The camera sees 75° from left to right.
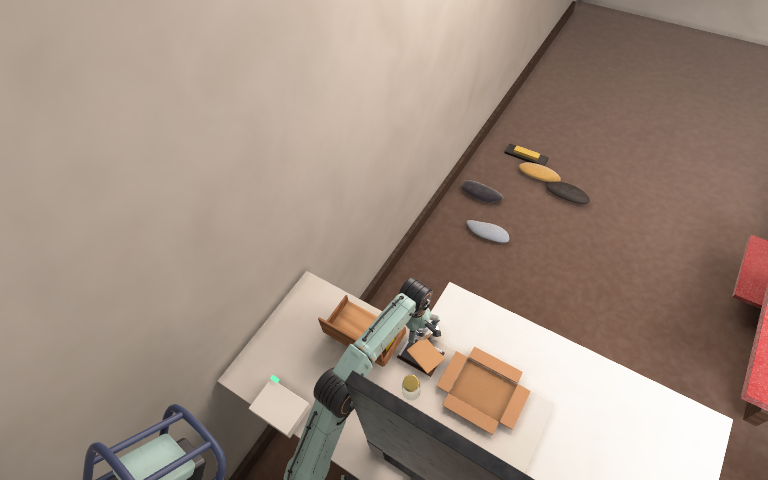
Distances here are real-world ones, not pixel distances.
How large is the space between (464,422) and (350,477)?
62.7 centimetres

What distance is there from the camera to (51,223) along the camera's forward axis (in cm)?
107.4

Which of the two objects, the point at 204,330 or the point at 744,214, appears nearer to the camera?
the point at 204,330

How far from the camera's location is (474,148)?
3593 millimetres

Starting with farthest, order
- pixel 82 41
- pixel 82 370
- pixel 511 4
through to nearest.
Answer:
pixel 511 4 → pixel 82 370 → pixel 82 41

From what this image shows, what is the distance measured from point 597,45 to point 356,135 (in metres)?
3.18

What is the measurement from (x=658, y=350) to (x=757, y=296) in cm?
57.2

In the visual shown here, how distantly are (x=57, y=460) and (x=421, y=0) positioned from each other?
205.5cm

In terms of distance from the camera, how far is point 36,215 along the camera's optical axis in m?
1.04

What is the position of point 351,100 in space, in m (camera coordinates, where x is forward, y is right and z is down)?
(1.927, -0.126, -0.541)

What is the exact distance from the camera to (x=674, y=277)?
2.95 m

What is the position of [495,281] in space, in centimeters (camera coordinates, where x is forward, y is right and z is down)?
(301.7, 67.7, 25.2)

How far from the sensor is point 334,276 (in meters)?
2.47

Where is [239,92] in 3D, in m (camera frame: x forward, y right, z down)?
(1.395, -0.406, -0.414)

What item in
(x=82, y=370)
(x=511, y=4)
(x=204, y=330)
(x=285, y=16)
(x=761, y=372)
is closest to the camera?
(x=82, y=370)

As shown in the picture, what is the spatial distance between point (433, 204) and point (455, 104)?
67.1 centimetres

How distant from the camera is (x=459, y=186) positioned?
3.46m

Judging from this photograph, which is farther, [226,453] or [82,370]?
[226,453]

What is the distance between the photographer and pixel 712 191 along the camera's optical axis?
129.80 inches

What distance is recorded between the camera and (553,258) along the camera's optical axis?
3083mm

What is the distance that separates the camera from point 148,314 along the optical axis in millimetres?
1447

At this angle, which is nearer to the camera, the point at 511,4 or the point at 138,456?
the point at 138,456

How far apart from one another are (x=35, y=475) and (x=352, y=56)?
5.273 feet
